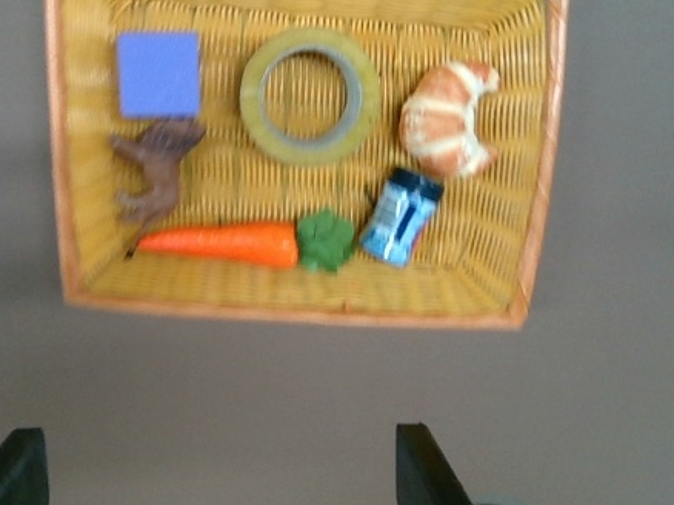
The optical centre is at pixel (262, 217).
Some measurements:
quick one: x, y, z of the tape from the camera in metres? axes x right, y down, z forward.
(0.081, -0.107, 0.482)
